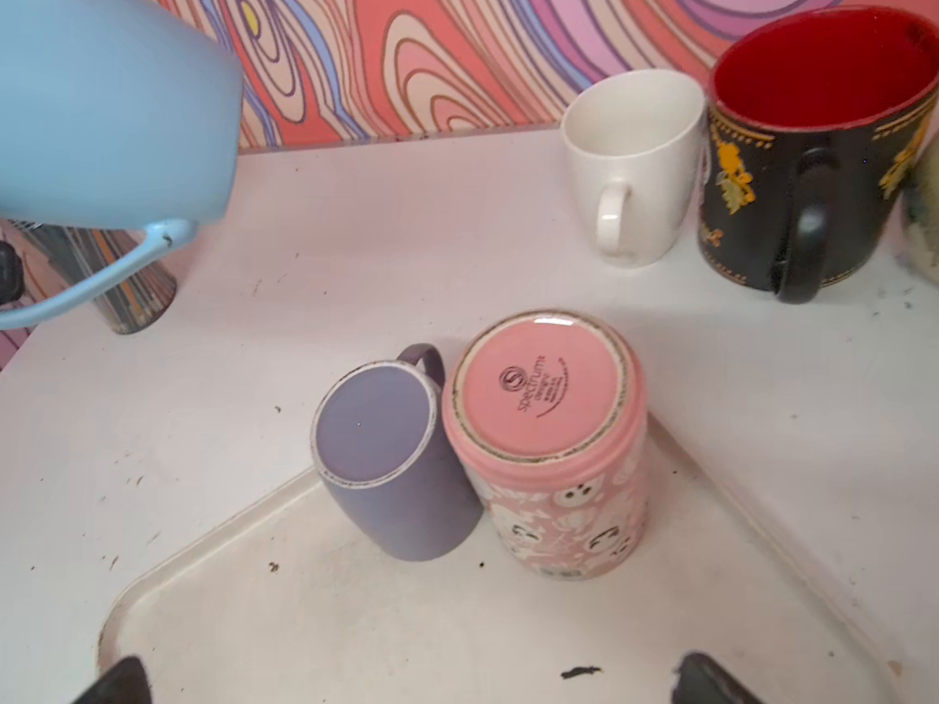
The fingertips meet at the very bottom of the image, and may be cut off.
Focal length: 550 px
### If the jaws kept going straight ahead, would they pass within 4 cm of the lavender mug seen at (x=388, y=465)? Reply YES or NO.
NO

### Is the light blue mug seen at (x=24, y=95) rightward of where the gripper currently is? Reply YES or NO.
NO

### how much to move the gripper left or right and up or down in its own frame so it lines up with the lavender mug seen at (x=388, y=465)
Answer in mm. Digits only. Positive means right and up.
[-4, -74]

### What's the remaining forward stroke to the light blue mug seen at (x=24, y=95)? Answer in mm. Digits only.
117

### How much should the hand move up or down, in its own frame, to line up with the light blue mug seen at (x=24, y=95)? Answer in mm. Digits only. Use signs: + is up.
84

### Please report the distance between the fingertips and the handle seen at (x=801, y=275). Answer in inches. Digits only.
11.1

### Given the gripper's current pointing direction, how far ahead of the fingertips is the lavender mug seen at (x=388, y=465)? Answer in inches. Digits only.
6.4

